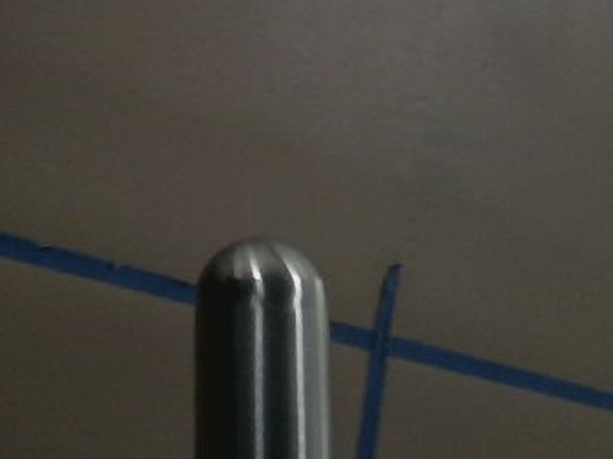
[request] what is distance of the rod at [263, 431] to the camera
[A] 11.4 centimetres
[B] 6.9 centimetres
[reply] A
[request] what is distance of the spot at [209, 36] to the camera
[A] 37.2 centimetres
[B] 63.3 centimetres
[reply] A
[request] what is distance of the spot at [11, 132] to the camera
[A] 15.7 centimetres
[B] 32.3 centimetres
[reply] B
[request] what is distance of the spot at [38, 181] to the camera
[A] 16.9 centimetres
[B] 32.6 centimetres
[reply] B
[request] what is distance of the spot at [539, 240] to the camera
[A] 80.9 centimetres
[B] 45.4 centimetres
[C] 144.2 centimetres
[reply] B
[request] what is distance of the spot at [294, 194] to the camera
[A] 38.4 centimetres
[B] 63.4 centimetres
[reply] A
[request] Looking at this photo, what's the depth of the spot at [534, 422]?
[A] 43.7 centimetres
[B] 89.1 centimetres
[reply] A
